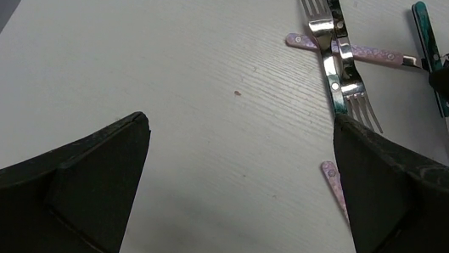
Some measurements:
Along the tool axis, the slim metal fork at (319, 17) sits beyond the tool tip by seventeen centimetres.
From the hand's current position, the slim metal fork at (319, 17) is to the right.
